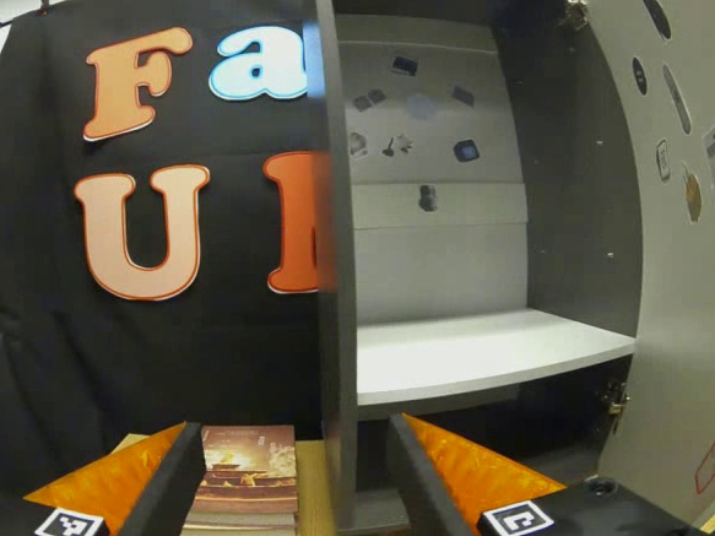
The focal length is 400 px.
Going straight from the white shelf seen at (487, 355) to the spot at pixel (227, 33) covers 0.951 m.
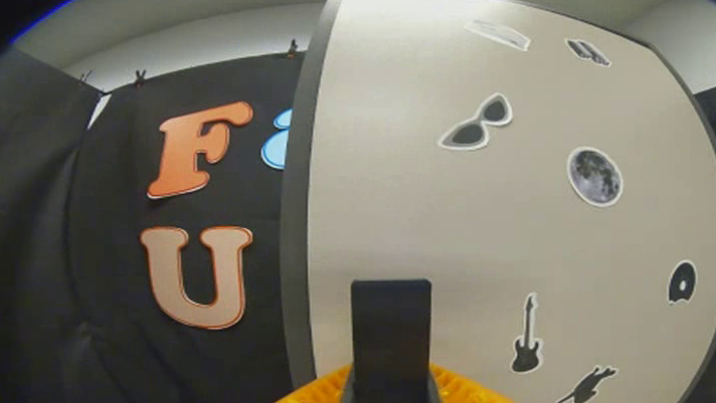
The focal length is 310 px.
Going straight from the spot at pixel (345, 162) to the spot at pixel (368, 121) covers 0.032 m.
